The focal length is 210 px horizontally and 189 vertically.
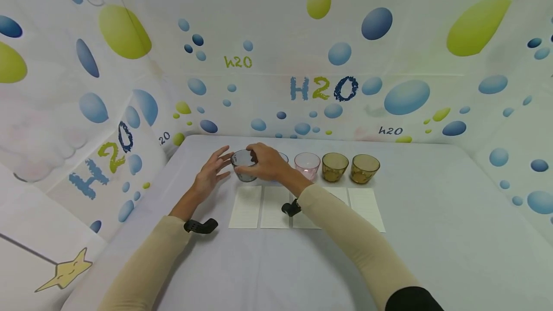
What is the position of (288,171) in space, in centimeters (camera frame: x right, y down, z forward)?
(1.4, 4.3, 46.8)

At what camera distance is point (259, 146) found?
1.677 feet

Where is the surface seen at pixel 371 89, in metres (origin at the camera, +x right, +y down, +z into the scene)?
(0.266, -0.216, 0.618)

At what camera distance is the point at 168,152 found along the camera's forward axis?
763 millimetres

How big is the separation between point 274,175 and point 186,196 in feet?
0.66

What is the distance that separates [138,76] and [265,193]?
0.50 meters

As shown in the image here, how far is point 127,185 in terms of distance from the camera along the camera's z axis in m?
0.49

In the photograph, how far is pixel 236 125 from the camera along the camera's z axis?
75.1 cm

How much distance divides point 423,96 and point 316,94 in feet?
1.06

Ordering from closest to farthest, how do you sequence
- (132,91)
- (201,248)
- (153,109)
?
(201,248) → (132,91) → (153,109)

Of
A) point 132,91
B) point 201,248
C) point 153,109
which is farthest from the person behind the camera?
point 153,109

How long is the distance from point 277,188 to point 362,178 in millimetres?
243

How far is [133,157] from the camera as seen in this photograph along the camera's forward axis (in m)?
0.52

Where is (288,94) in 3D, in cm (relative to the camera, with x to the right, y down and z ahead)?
(1.7, -20.7, 63.9)

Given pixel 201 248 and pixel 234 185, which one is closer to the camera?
pixel 201 248

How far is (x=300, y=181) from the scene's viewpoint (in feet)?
1.52

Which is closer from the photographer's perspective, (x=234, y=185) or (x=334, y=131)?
(x=234, y=185)

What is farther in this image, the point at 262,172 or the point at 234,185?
the point at 234,185

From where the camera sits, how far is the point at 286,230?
0.49 meters

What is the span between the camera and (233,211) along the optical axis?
0.53m

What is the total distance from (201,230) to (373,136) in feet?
2.11

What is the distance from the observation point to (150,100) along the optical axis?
63.8 cm

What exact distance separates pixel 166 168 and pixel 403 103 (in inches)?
30.78
